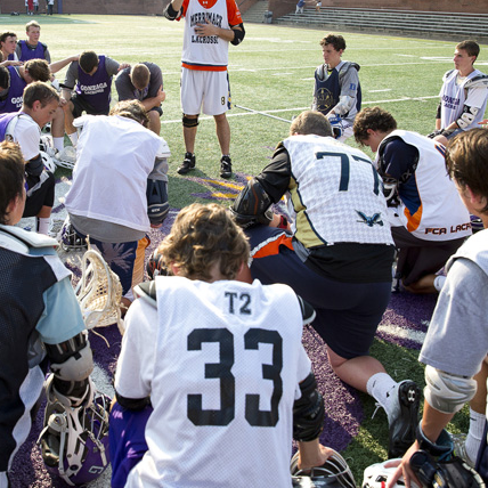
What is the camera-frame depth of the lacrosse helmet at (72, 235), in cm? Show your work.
Edges: (68, 219), (68, 252)
Real span parallel to the image plane ≈ 29.0 cm
Span in the image = 252 − 219 = 33 px
Focal length ≈ 560 px
Depth = focal length × real span / span in the image = 560 × 29.0 / 33 = 492.1 cm
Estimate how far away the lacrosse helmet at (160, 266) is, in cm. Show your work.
Edges: (154, 250), (168, 275)
Real span parallel to the image plane ≈ 19.7 cm
Span in the image = √((168 − 154)² + (275 − 250)²) = 29 px
Depth = focal length × real span / span in the image = 560 × 19.7 / 29 = 380.4 cm
